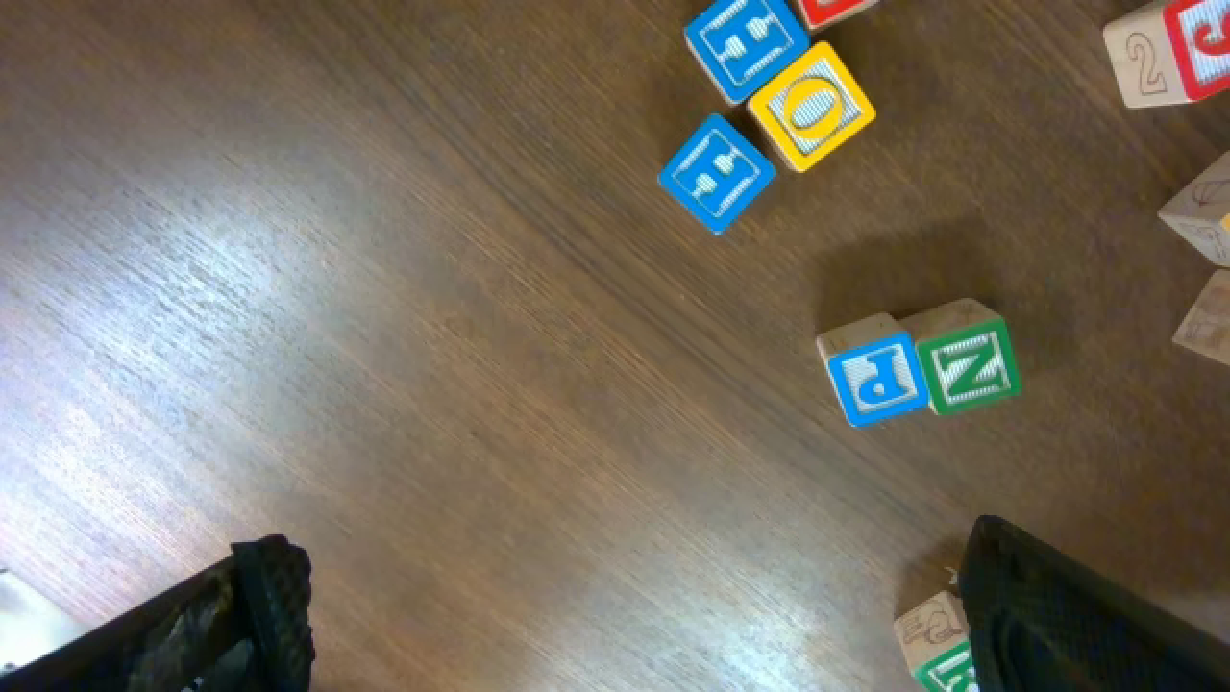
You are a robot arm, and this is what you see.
what depth is the plain wooden cube at pixel (1194, 212) at
Reply in plain English. Answer: Depth: 208 millimetres.
Give your best guess for how wide the blue-faced wooden letter cube at pixel (715, 175) is. Reply in plain English. Answer: Around 30 millimetres across.
What distance is the green-faced wooden cube at pixel (958, 333) from the camera at? Reply in plain English. Answer: I'd estimate 218 millimetres.
